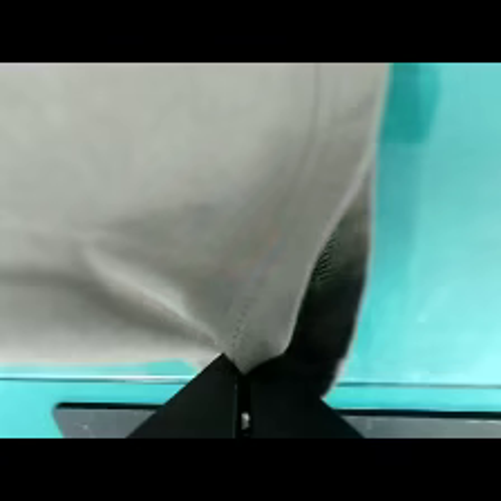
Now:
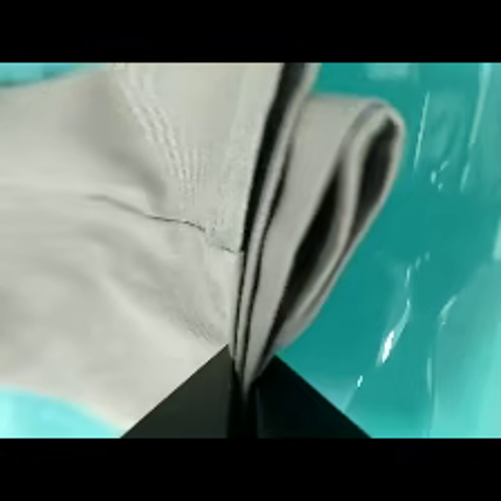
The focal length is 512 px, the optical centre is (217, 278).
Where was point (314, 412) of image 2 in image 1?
on the gripper
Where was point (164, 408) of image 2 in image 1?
on the gripper
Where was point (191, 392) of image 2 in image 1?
on the gripper
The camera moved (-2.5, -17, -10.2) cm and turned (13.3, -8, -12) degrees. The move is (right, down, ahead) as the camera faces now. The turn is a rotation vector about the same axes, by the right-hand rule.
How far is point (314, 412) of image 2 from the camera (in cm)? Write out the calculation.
Match in image 1: it moves with the camera, so can't triangulate
Depth ≈ 11.3 cm
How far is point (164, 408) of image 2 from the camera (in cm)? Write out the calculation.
Match in image 1: it moves with the camera, so can't triangulate
Depth ≈ 11.8 cm
